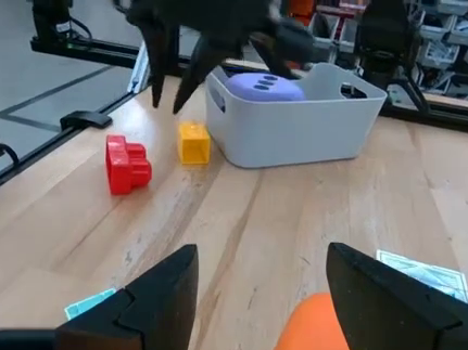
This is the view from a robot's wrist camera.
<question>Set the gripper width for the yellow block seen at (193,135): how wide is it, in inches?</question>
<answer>About 1.3 in across.</answer>
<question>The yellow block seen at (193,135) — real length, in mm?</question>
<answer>Probably 50 mm.</answer>
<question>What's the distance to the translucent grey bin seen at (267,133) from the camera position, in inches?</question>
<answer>Estimated at 14.6 in.</answer>
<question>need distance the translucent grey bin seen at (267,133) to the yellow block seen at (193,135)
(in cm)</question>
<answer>Approximately 8.0 cm.</answer>
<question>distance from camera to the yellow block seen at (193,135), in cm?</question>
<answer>The depth is 38.5 cm.</answer>
